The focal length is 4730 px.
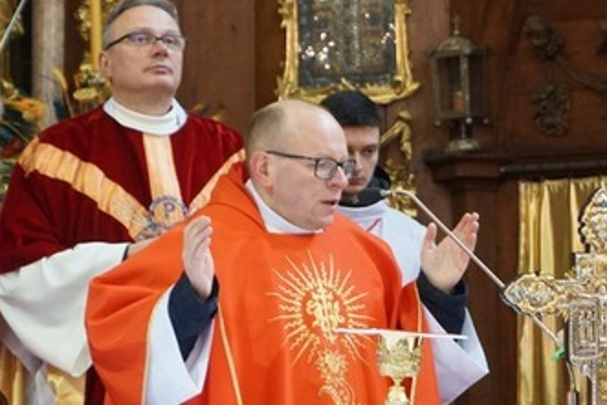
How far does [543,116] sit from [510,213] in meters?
0.48

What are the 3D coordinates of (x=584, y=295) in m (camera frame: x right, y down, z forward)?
(0.53, 0.18, 8.98)

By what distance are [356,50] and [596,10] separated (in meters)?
1.34

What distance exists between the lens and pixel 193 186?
527 inches

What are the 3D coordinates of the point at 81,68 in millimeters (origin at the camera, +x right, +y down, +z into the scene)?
(-1022, -617, 21800)

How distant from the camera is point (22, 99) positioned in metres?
21.8

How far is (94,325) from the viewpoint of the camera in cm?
1101

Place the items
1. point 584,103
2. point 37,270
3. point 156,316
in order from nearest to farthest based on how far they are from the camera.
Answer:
point 156,316 < point 37,270 < point 584,103

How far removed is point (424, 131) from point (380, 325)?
11411mm

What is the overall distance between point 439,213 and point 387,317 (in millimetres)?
11129

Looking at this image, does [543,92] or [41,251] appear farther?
[543,92]

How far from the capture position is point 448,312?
11.5 m

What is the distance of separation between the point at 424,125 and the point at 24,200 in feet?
31.5

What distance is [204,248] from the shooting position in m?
10.4

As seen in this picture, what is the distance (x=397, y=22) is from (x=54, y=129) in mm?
9461

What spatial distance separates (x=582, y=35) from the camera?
73.2ft

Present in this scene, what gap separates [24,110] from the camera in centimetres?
2150

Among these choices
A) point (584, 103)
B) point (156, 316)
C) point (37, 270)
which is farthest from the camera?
point (584, 103)

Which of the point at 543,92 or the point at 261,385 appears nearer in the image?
the point at 261,385

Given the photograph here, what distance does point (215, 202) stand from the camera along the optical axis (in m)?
11.6

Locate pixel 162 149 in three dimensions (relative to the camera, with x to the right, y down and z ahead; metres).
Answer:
(-0.40, -0.15, 13.43)

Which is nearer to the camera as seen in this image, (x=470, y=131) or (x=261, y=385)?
(x=261, y=385)

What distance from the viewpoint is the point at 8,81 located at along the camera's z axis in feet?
73.8
